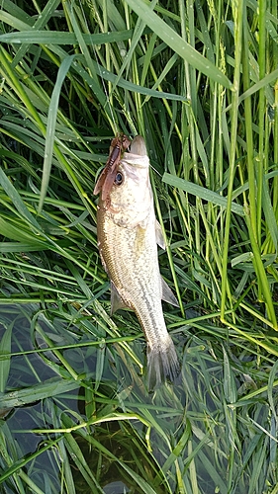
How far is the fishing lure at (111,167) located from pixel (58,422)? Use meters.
It comes to 0.396 meters.

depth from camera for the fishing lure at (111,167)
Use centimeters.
The camera is 66.7 centimeters from the fishing lure at (111,167).

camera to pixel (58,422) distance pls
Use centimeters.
Approximately 89.8 centimeters.

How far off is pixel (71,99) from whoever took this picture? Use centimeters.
Maybe 80.8 centimeters.

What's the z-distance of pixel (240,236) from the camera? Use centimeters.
Roughly 79.3 centimeters.

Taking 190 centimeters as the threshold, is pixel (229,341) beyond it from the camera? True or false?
False.

